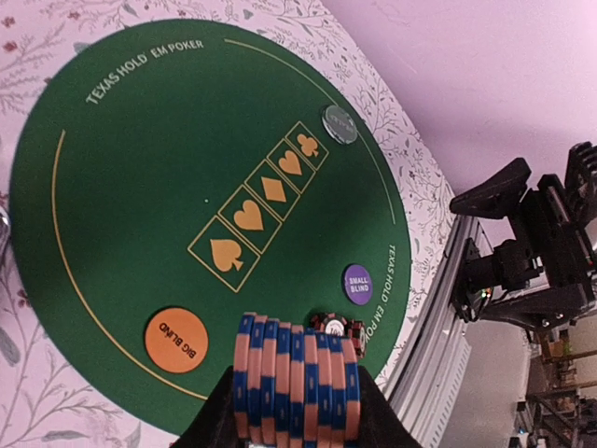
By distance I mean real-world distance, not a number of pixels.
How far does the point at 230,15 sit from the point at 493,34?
0.51 metres

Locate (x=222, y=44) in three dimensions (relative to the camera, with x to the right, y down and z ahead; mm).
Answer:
(-91, -218, 348)

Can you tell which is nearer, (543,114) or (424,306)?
(424,306)

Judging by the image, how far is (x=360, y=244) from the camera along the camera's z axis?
0.38 metres

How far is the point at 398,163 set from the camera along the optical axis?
1.706 feet

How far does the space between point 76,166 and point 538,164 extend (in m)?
0.79

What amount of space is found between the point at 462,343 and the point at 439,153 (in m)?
0.42

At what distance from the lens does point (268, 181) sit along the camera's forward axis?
32.2 centimetres

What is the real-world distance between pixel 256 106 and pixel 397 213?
0.837ft

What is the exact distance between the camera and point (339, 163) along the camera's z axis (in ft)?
1.33

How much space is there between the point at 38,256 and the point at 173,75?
0.711 ft

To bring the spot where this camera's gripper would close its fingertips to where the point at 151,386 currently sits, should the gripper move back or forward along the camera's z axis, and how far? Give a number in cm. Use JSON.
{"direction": "forward", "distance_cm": 9.7}

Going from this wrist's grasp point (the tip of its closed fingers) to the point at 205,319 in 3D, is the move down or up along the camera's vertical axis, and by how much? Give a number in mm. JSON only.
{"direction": "down", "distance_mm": 27}

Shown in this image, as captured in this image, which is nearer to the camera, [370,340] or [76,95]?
[76,95]

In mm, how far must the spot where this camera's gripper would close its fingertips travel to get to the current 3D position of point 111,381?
162

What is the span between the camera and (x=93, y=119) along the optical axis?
224 millimetres

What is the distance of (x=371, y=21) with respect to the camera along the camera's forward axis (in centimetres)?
61.2

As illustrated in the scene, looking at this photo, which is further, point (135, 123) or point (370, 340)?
point (370, 340)

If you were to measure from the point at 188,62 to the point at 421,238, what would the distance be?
1.372 ft

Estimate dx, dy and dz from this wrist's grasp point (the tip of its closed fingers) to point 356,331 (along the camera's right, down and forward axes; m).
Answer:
(0.060, 0.060, 0.207)

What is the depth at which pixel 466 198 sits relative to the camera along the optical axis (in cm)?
23.7

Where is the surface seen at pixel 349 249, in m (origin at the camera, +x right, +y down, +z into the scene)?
(0.062, 0.035, 0.364)

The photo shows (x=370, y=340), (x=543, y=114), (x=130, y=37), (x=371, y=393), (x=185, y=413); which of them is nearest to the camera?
(x=371, y=393)

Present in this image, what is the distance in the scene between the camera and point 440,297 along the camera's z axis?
1.551ft

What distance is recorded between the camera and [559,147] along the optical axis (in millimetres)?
511

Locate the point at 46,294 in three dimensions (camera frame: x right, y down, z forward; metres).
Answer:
(-0.170, 0.051, 0.166)

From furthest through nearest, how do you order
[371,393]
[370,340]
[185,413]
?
[370,340], [185,413], [371,393]
